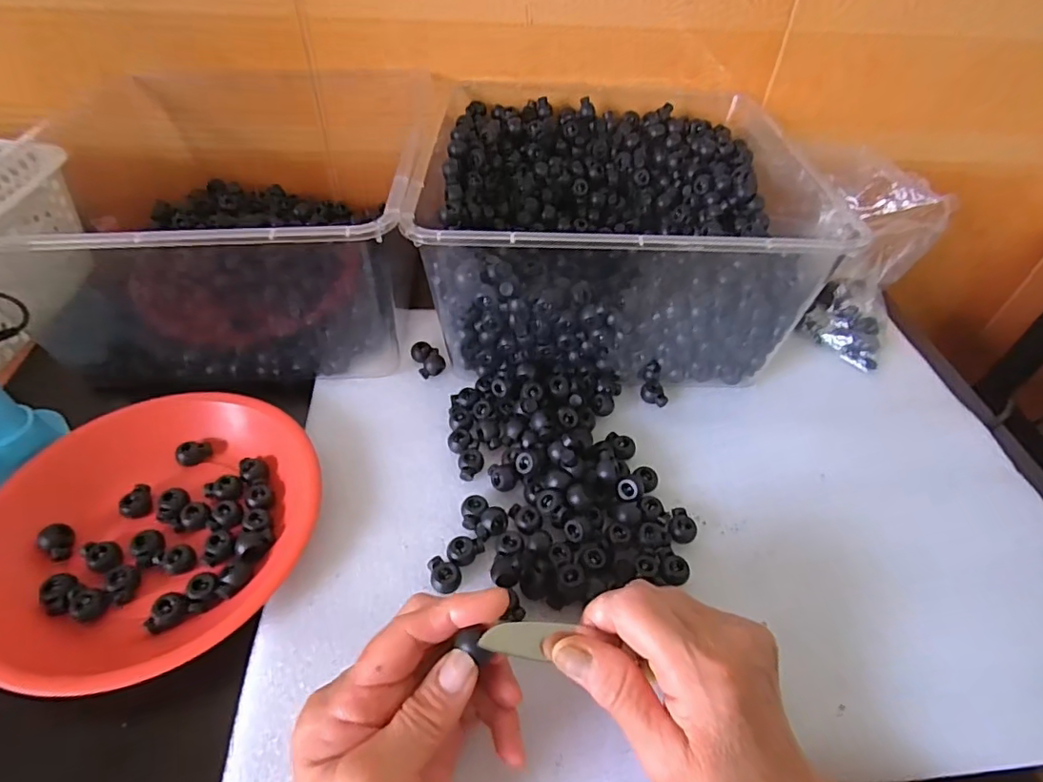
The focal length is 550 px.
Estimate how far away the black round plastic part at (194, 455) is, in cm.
38.9
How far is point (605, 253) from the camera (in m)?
0.41
